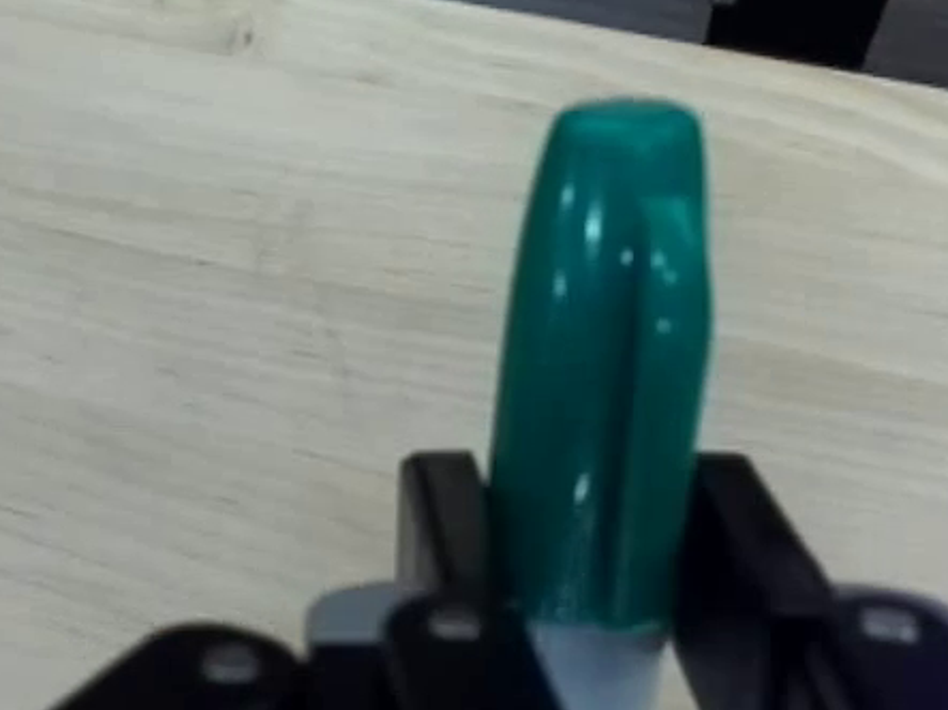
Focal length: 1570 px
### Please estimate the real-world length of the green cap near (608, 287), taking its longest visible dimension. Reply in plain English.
Judging from the image, the green cap near (608, 287) is about 5.2 cm long.

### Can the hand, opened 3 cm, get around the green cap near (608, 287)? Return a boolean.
true

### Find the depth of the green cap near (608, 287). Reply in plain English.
From the lens, the green cap near (608, 287) is about 15.0 cm away.

